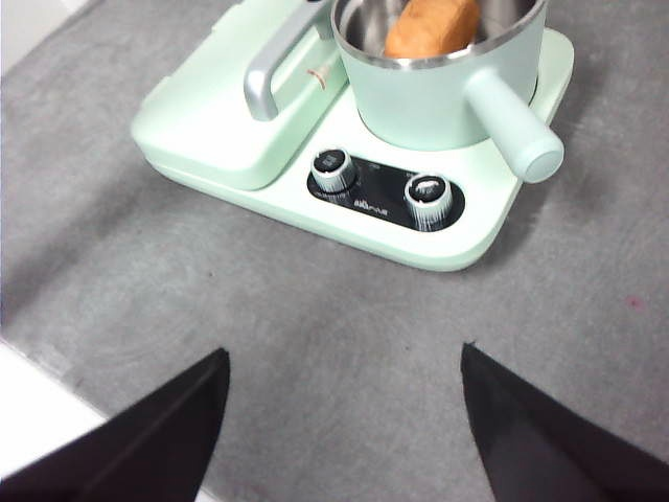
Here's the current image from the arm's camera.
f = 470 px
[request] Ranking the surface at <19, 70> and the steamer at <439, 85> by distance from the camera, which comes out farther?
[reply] I think the surface at <19, 70>.
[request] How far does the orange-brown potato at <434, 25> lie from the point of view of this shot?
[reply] The depth is 33.4 centimeters.
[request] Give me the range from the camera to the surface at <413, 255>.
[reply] That's 33.9 centimeters.
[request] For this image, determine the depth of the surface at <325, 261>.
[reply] I'd estimate 41.4 centimeters.
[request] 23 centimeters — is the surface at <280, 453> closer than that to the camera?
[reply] no
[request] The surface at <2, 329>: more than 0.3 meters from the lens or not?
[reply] yes
